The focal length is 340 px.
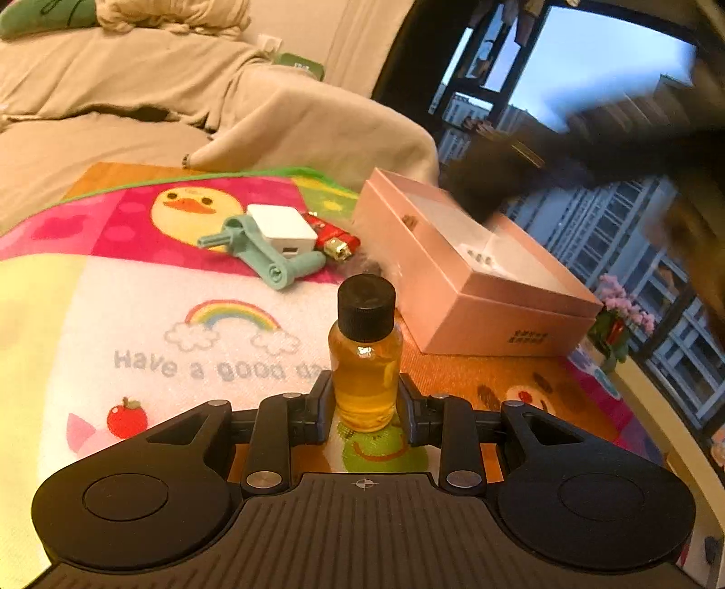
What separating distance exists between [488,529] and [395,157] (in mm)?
480

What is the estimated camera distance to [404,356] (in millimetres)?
215

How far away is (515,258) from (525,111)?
2588mm

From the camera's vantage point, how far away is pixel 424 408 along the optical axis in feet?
0.338

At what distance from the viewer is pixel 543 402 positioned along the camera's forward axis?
22.9 centimetres

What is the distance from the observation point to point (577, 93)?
187.0 cm

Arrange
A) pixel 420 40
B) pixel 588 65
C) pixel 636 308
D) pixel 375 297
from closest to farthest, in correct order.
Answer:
1. pixel 375 297
2. pixel 420 40
3. pixel 636 308
4. pixel 588 65

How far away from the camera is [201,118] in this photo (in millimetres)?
735

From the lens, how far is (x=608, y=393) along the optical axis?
0.280 metres

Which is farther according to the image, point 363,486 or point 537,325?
point 537,325

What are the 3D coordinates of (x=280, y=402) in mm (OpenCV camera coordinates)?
(-24, 30, 93)

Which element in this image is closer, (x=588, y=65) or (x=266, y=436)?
(x=266, y=436)

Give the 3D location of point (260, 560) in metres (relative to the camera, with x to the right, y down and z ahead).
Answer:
(-0.016, 0.040, 0.039)

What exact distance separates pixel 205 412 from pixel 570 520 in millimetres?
92

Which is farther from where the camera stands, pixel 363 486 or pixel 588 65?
pixel 588 65

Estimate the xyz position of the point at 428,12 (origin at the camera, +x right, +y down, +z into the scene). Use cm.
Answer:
(15.8, -70.3, 59.7)

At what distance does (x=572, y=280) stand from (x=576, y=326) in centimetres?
6.6

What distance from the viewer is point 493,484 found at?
0.059 meters

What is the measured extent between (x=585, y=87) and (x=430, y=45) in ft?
6.894

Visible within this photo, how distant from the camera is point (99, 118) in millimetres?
563

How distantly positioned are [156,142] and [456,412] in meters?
0.747

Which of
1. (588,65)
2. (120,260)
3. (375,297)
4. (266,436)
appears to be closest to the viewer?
(266,436)

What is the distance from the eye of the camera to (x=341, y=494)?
56 millimetres
